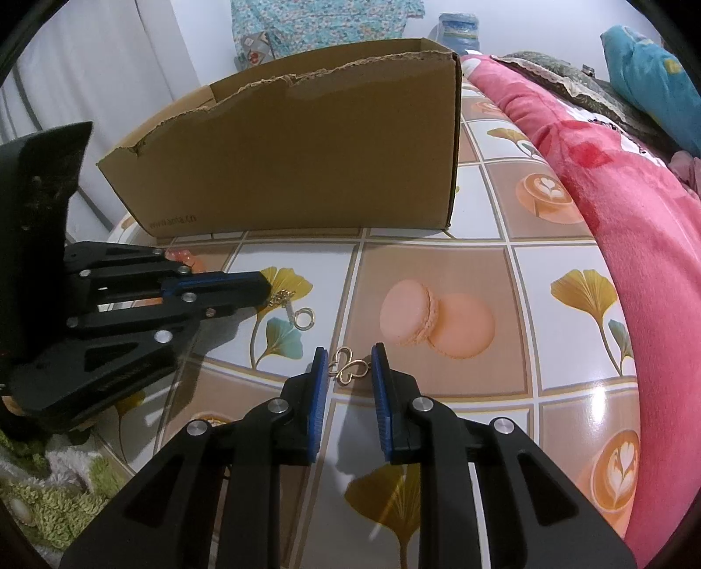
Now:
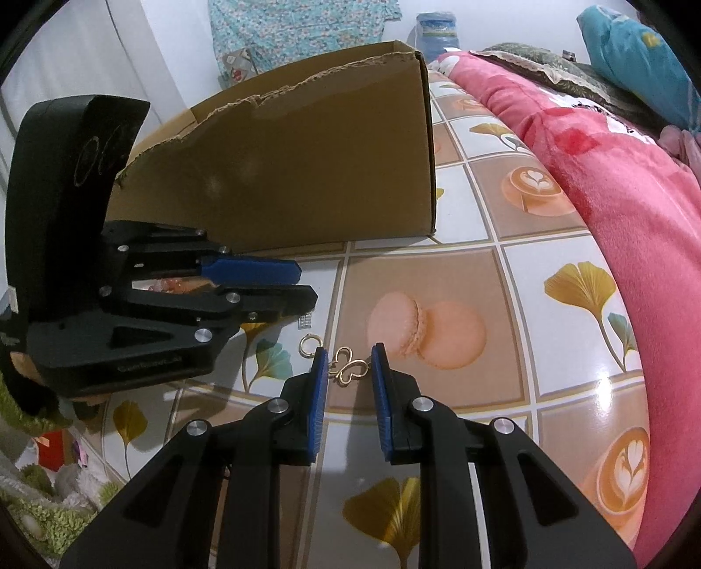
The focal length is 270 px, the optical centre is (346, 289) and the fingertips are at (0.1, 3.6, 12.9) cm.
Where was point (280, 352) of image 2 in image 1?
[291, 330]
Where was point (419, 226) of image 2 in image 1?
[435, 219]
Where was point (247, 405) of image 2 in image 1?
[254, 382]
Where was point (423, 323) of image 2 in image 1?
[435, 312]
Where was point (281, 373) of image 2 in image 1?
[290, 351]
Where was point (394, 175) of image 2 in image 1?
[418, 167]
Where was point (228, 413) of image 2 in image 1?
[235, 389]
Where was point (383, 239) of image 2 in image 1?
[398, 228]
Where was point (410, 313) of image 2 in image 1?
[422, 301]
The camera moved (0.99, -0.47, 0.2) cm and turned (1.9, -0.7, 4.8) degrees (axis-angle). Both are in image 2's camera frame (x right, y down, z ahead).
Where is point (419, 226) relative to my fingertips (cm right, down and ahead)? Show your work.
Match in image 1: (435, 219)
Lens distortion: too large to triangulate
Depth by eye: about 16.0 cm
Right of the camera: about 4.5 cm
Down from the camera: about -3.9 cm
From the fingertips = (right, down, depth) - fingertips = (4.5, -3.9, 16.0) - (0.1, 3.6, 12.9) = (4.4, -7.5, 3.1) cm
If I closed now, would that point be between the fingertips? no
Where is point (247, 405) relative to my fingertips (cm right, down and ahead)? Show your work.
Match in image 1: (254, 382)
Lens distortion: too large to triangulate
Depth by eye: about 12.8 cm
Right of the camera: about -5.3 cm
Down from the camera: about 6.2 cm
From the fingertips = (right, down, depth) - fingertips = (-5.3, 6.2, 12.8) - (0.1, 3.6, 12.9) = (-5.4, 2.6, -0.1) cm
If I closed now, would that point be between the fingertips? no
